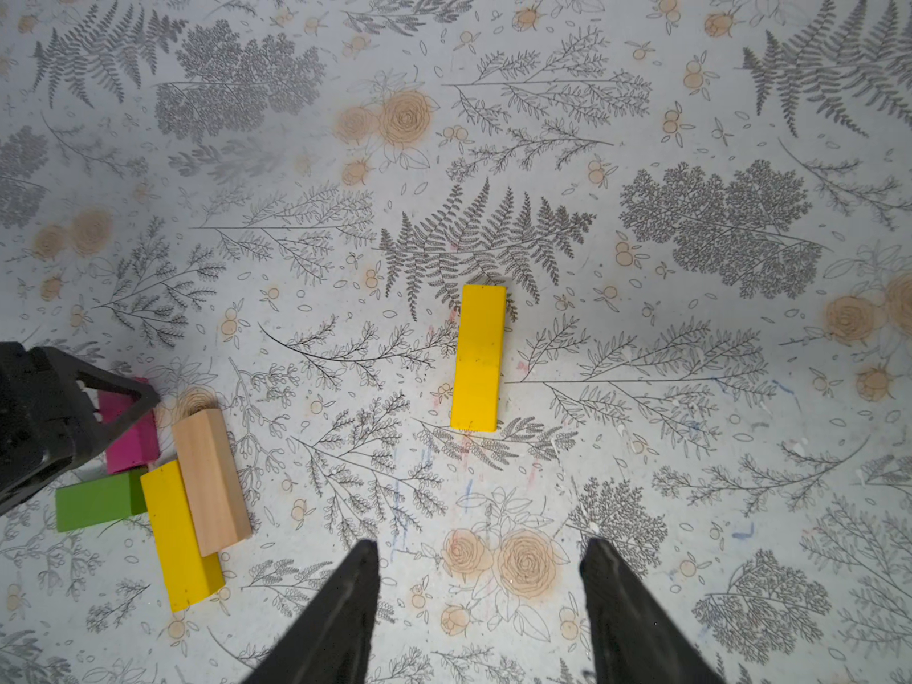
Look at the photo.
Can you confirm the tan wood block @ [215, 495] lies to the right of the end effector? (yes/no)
no
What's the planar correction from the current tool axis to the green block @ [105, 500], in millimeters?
left: 272 mm and down: 130 mm
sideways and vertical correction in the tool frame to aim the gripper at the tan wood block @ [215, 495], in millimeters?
left: 186 mm and down: 119 mm
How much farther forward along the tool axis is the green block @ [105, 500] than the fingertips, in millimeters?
133 mm
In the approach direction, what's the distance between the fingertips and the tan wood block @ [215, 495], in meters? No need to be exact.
0.13 m
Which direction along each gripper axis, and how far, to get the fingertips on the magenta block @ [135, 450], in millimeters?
left: 252 mm, down: 101 mm and forward: 150 mm
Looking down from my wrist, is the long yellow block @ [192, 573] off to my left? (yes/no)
yes
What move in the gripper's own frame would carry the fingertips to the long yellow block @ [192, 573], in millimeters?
left: 198 mm, down: 159 mm and forward: 102 mm
